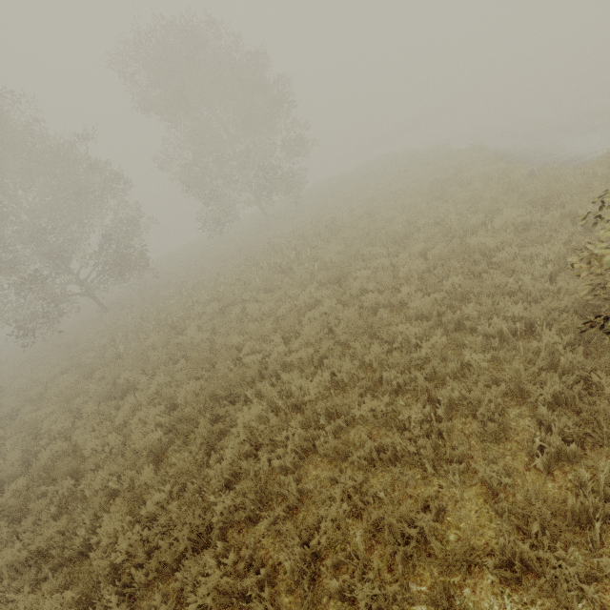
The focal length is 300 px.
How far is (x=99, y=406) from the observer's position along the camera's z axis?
952 cm

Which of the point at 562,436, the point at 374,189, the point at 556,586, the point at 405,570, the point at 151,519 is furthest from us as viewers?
the point at 374,189

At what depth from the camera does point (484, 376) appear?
4703 mm

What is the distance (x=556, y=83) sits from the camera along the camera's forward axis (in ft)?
92.1

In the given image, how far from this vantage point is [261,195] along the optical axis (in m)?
23.4

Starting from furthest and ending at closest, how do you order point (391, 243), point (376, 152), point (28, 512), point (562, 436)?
1. point (376, 152)
2. point (391, 243)
3. point (28, 512)
4. point (562, 436)

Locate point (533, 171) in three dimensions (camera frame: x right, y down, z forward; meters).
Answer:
(8.64, -5.07, 11.55)

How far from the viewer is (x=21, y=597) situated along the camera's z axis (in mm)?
4453

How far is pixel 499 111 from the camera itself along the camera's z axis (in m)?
27.2

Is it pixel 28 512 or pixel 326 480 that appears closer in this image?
pixel 326 480

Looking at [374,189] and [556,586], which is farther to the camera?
[374,189]

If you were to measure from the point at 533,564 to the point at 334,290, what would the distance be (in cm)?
658

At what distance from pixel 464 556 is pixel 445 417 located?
5.56ft

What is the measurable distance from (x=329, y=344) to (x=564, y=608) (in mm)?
4795

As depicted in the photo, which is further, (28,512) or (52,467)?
(52,467)

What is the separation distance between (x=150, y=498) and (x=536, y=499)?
557 centimetres

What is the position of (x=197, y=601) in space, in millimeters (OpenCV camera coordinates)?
(-1283, 3552, 3648)

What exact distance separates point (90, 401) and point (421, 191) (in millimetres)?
15018

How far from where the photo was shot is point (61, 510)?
6.21 meters

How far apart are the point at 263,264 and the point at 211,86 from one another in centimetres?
1629

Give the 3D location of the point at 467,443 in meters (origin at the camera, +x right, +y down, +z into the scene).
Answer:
(2.06, 1.75, 3.86)

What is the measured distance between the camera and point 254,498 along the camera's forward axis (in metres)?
4.50

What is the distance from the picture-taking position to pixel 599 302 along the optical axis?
4.57 m
